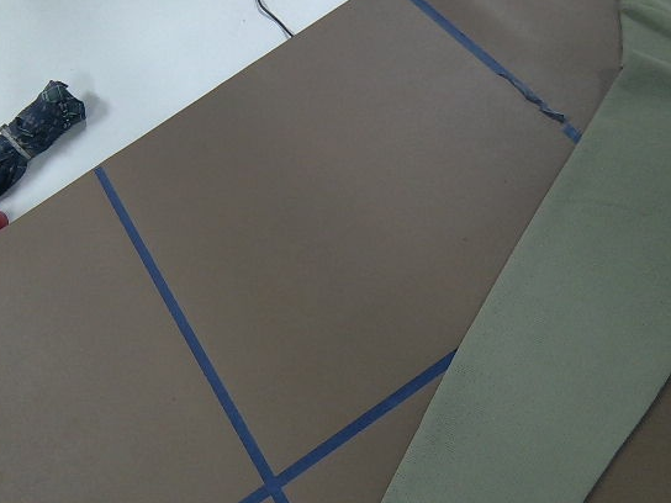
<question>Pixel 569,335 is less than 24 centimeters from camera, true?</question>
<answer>No</answer>
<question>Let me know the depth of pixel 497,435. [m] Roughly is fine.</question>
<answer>0.45</answer>
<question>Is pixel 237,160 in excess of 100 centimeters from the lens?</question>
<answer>No</answer>
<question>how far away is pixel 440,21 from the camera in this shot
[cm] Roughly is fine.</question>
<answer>63</answer>
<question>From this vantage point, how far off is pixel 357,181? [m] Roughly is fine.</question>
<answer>0.57</answer>
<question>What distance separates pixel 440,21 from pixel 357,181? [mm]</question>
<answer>213</answer>
